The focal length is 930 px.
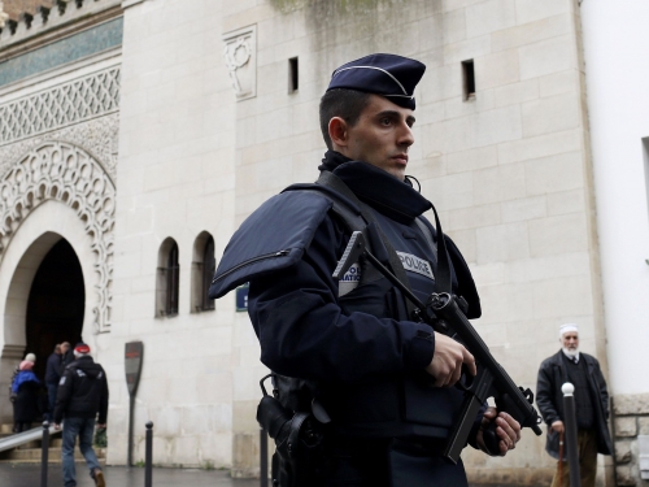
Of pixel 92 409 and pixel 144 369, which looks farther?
pixel 144 369

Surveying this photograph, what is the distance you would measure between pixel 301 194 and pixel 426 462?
2.32 ft

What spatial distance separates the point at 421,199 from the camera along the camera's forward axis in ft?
8.10

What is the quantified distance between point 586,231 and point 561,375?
202 cm

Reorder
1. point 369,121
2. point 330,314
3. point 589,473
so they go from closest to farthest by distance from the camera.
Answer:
point 330,314
point 369,121
point 589,473

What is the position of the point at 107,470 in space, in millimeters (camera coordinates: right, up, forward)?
(-3002, -3137, 12850)

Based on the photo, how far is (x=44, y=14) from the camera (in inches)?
671

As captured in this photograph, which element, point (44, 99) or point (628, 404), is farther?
point (44, 99)

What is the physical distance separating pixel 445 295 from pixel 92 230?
45.8 ft

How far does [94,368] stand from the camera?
397 inches

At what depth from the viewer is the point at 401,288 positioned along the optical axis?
220cm

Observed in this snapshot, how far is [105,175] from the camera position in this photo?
1550 cm

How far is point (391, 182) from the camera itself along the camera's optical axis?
239 centimetres

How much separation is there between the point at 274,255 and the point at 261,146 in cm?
999

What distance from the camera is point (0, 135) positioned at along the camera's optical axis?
58.0ft

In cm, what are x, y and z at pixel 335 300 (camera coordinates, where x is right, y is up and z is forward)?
(3, -13, 216)

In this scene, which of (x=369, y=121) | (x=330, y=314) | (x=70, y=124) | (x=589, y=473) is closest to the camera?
(x=330, y=314)

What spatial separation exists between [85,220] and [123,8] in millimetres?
3623

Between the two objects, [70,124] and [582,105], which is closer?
[582,105]

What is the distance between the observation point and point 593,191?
9.37m

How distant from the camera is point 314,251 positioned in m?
2.16

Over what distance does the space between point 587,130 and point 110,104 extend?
8.93 metres

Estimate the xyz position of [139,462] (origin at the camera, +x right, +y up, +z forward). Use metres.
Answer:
(-2.67, -3.16, 13.42)
